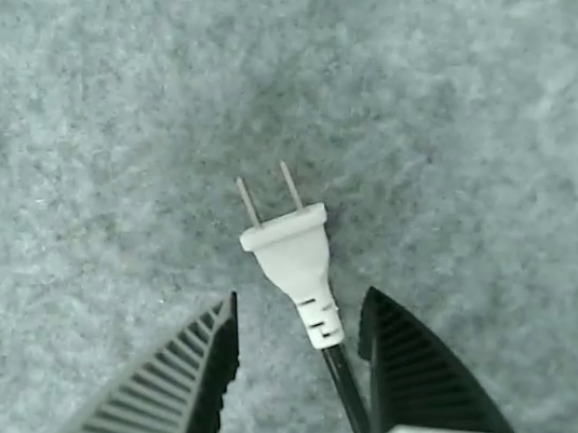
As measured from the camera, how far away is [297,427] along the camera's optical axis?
149 millimetres

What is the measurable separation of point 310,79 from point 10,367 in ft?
0.450

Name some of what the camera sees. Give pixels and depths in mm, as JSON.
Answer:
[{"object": "white plug", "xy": [292, 248], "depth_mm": 139}]

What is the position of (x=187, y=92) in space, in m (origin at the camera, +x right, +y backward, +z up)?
(-0.031, -0.150, 0.038)

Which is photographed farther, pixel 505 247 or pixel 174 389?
pixel 505 247

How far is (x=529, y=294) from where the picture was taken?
0.451 ft

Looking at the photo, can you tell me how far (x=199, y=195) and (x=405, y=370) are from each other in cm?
8.4

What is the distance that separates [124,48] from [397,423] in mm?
132

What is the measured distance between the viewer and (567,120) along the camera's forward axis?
134 mm

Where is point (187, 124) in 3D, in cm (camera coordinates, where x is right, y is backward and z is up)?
(-3.1, -15.0, 2.8)

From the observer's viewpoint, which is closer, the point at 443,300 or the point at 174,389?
the point at 174,389

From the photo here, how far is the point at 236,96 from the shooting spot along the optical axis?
0.147 m

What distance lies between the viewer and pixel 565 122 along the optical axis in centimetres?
13.4

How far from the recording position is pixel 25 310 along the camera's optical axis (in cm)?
16.2

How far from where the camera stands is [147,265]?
6.08 inches

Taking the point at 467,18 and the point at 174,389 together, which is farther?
the point at 467,18

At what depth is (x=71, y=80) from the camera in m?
0.156

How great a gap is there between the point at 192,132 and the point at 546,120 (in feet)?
0.332
